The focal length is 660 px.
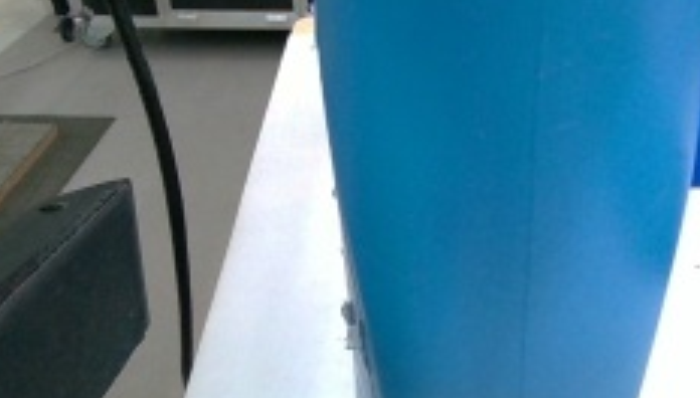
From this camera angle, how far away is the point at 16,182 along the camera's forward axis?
1.548m

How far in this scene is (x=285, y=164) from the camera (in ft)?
1.226

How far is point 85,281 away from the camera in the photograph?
79 mm

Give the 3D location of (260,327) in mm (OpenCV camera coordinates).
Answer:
(-36, 53, 280)

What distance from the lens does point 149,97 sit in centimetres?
44.9

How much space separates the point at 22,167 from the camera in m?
1.568

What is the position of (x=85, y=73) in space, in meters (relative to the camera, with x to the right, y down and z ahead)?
(-0.781, -0.376, 1.998)

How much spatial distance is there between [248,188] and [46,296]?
28.8cm

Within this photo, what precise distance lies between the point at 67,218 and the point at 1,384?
0.022m

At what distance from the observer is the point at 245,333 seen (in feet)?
0.914

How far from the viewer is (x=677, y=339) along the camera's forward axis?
0.859 ft

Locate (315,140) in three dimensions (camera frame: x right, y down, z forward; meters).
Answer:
(-0.020, -0.035, 0.394)

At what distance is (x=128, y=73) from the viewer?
1.988m

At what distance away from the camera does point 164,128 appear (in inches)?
18.13

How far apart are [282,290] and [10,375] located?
0.760 feet

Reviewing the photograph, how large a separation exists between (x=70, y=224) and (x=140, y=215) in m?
1.422
